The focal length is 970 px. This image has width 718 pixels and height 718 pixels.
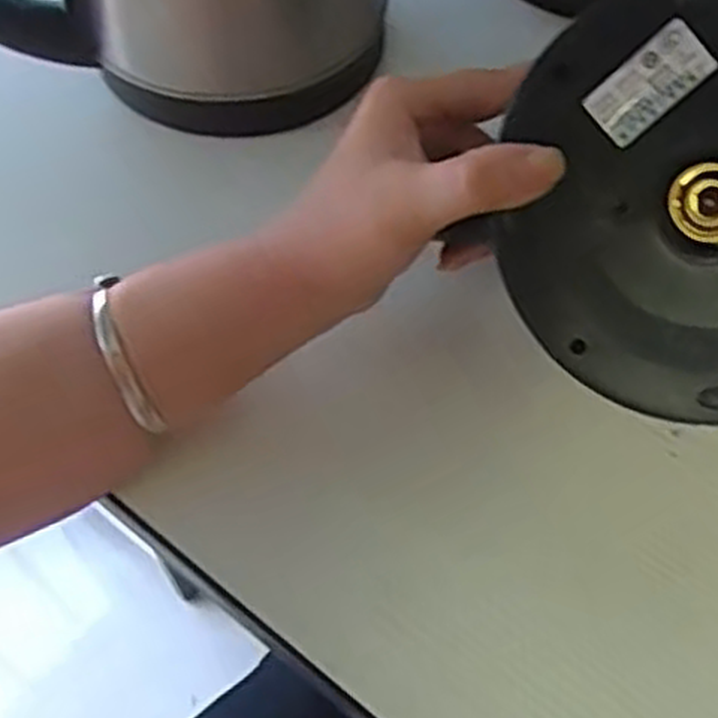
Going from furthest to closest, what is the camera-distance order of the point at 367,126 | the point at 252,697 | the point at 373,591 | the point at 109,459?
the point at 252,697
the point at 373,591
the point at 109,459
the point at 367,126

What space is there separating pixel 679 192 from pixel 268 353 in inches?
6.54

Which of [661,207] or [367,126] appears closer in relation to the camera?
[661,207]

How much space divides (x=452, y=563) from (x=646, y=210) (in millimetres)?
189

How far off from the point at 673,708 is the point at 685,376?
0.566ft

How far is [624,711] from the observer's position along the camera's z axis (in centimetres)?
40.3

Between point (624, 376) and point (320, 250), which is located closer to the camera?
point (624, 376)

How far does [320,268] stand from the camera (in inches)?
13.87

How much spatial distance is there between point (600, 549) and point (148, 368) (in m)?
0.199

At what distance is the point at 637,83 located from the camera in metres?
0.291

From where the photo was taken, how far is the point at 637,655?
40.4 centimetres

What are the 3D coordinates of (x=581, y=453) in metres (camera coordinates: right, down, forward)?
(0.095, 0.041, 0.407)

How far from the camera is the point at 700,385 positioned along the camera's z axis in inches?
11.83

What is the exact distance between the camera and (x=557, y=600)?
0.412m

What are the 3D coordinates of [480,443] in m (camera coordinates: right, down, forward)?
(0.053, 0.037, 0.419)

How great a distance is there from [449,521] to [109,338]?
159 millimetres

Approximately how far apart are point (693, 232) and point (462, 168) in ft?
0.252

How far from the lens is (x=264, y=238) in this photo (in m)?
0.352

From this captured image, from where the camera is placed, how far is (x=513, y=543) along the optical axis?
1.368 ft

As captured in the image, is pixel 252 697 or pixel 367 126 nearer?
pixel 367 126

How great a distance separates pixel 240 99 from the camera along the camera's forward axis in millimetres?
479

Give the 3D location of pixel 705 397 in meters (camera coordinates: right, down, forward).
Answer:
(0.111, 0.013, 0.299)

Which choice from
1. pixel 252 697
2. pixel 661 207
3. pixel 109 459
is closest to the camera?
pixel 661 207
